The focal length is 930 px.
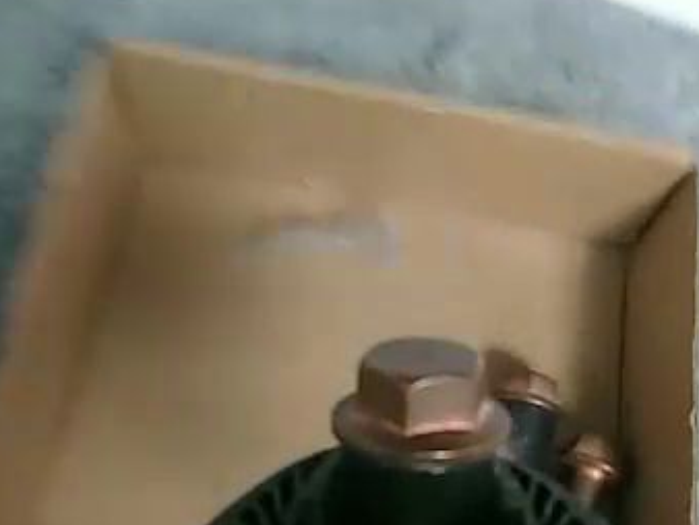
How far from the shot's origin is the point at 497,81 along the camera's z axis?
0.31m

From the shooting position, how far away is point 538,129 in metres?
0.25

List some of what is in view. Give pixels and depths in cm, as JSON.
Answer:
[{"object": "cardboard box", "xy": [365, 135], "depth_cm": 26.3}]

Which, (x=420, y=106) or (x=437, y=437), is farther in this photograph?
(x=420, y=106)

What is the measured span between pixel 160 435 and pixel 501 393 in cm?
9.1

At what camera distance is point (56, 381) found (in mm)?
240

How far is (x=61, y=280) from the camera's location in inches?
9.22

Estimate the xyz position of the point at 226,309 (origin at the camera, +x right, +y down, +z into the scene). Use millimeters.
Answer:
(-34, 13, 268)

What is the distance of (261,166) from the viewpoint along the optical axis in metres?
0.28

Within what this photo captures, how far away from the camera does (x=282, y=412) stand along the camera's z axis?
0.841ft

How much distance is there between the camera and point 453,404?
0.11 m

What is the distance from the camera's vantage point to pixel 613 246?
0.29 metres

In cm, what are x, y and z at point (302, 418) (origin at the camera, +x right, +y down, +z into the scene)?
(-1.3, 4.3, 25.6)

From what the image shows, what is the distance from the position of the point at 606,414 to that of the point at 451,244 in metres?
0.07

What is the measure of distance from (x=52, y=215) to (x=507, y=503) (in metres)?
0.15

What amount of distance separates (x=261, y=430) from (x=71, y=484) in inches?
1.90

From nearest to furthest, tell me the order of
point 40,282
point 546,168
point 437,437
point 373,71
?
point 437,437, point 40,282, point 546,168, point 373,71

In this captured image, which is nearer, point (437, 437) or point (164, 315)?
point (437, 437)
